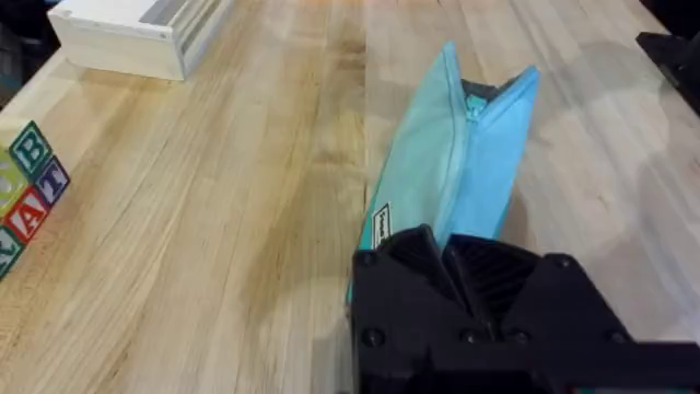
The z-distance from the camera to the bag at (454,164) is 22 centimetres.
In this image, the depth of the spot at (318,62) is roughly 44 centimetres.
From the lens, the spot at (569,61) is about 50 centimetres away.
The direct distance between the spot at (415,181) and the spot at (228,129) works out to 20 centimetres.
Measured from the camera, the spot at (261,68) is 42 centimetres away.
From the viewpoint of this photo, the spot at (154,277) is 26 centimetres away.
